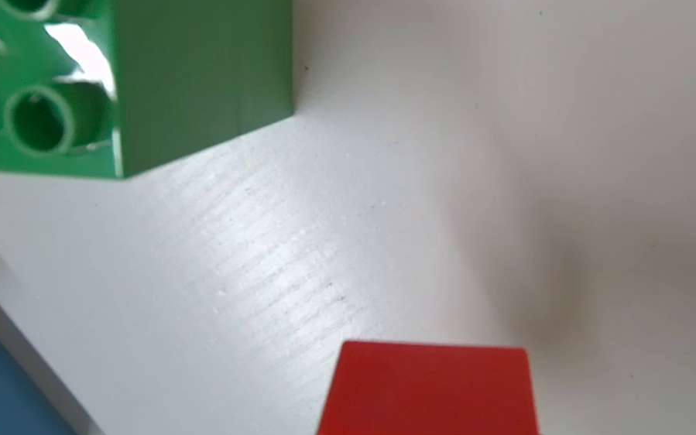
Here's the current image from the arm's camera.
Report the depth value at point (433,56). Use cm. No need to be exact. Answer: Approximately 13cm
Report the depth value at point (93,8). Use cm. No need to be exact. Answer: Approximately 7cm
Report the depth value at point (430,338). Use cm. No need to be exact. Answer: Approximately 16cm
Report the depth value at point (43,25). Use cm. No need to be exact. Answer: Approximately 8cm
